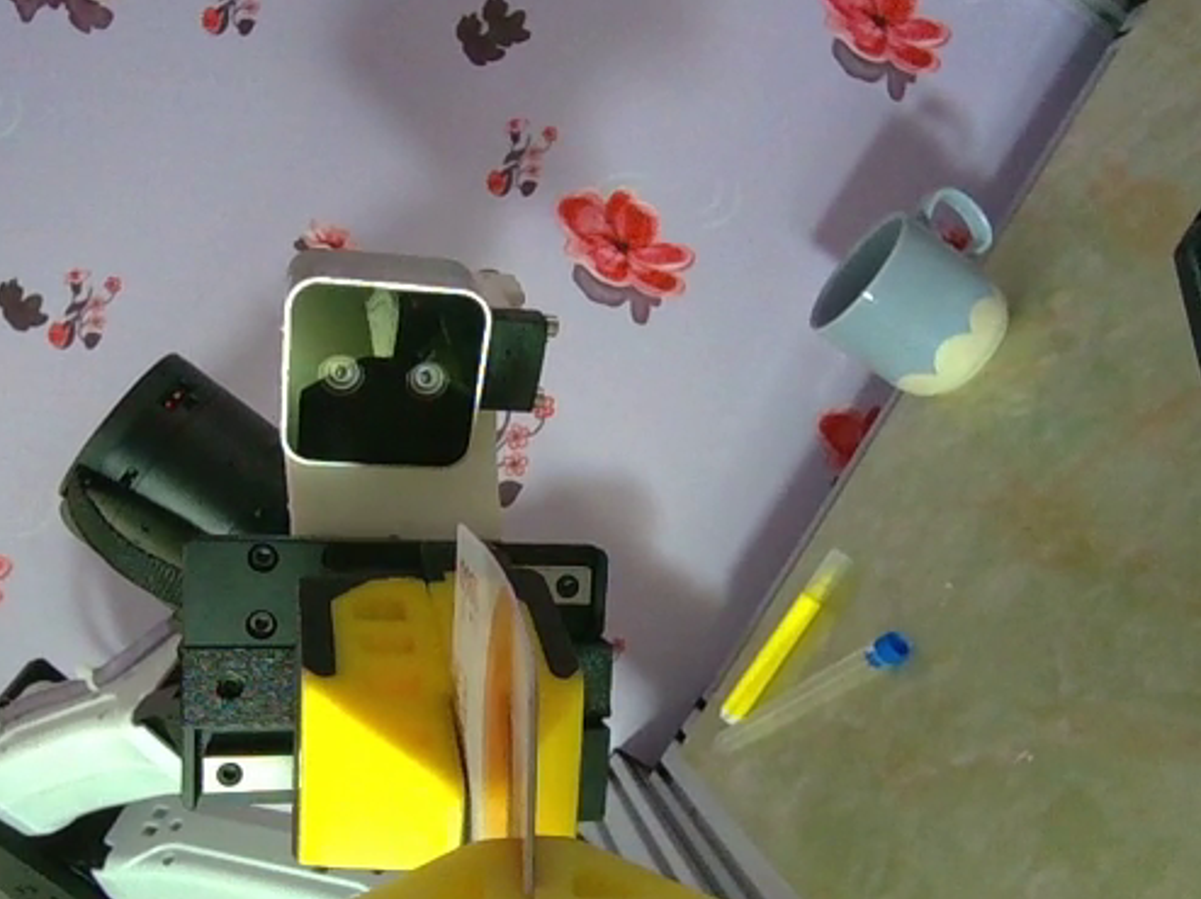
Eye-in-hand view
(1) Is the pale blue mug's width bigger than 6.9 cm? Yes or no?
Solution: Yes
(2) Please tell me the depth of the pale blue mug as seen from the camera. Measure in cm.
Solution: 57.4
